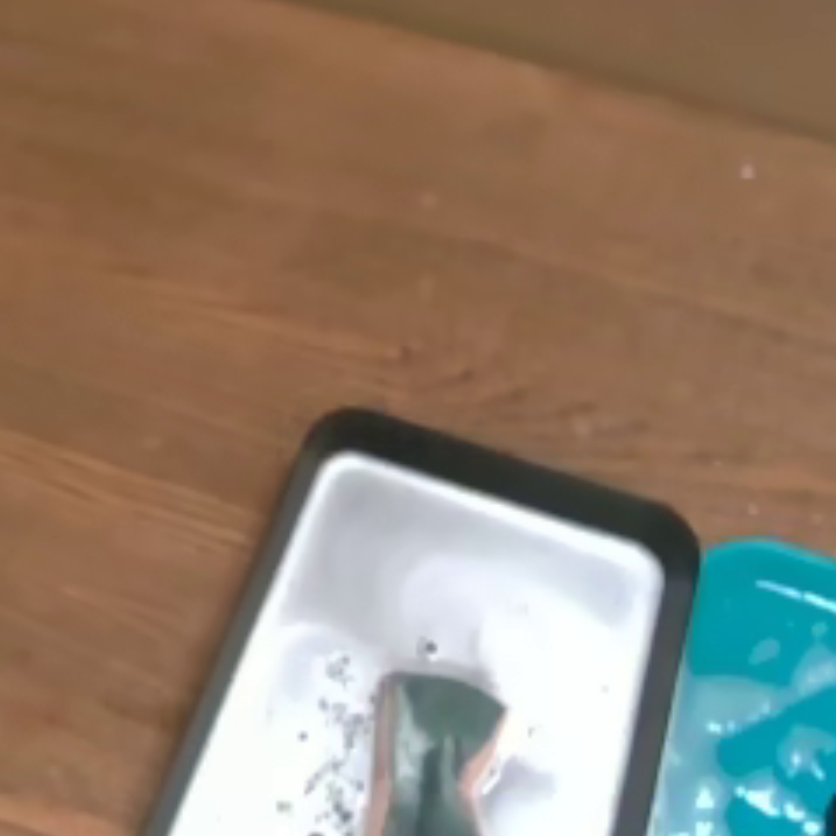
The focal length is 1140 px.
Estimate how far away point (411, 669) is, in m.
0.510
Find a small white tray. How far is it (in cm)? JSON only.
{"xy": [456, 561], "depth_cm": 53.8}
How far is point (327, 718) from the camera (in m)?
0.498
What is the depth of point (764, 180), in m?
0.687
